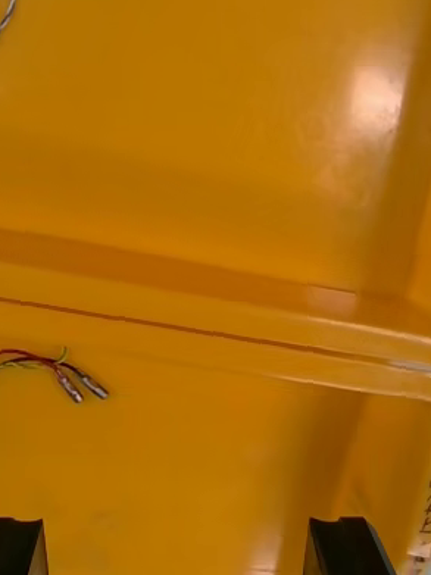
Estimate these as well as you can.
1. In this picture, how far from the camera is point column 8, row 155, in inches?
Approximately 11.2 inches
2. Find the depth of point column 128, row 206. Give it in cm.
Approximately 30.2 centimetres
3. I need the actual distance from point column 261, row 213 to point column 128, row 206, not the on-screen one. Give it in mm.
Approximately 72 millimetres
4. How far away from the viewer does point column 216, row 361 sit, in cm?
Approximately 26.0 centimetres
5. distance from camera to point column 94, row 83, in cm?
Approximately 28.5 centimetres
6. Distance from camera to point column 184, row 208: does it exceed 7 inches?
Yes
